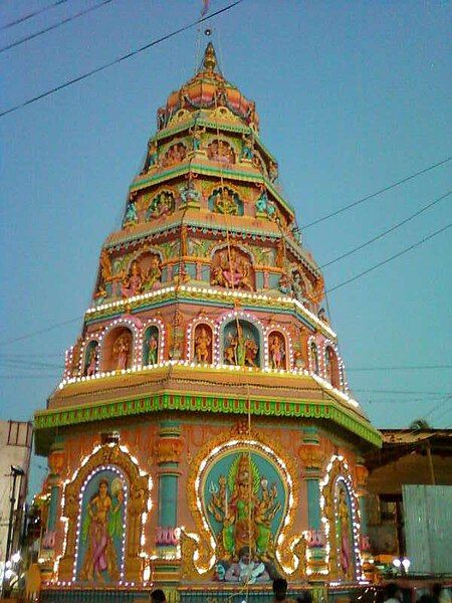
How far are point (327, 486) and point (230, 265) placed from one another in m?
6.99

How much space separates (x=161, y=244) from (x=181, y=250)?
1171mm

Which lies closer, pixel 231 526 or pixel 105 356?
pixel 231 526

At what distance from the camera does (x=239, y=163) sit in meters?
22.5

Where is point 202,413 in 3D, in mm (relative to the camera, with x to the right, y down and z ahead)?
(-603, 2863, 15969)

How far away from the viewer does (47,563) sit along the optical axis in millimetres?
15789

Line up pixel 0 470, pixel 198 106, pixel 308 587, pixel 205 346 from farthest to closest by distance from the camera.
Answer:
pixel 0 470 > pixel 198 106 > pixel 205 346 > pixel 308 587

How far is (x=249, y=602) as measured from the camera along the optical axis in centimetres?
1407

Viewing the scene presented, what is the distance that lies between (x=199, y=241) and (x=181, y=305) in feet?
8.91

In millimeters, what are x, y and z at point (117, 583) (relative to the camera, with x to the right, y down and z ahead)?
(-2578, 6664, 14773)

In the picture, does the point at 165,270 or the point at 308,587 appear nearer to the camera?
the point at 308,587

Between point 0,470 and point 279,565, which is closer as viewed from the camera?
point 279,565

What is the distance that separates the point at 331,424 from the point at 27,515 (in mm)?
19422

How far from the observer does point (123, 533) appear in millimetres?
15336

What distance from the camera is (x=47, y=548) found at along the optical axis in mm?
16000

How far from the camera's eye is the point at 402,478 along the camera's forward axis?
28.5 m

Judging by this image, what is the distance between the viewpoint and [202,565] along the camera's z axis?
580 inches

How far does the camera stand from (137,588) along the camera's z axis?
14344 millimetres

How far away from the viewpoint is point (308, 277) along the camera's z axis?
871 inches

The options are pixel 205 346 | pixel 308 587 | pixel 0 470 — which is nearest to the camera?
pixel 308 587

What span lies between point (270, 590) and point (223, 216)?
36.9ft

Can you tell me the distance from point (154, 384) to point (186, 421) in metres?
1.25

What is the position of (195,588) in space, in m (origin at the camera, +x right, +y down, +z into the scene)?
(-0.69, 6.50, 14.15)
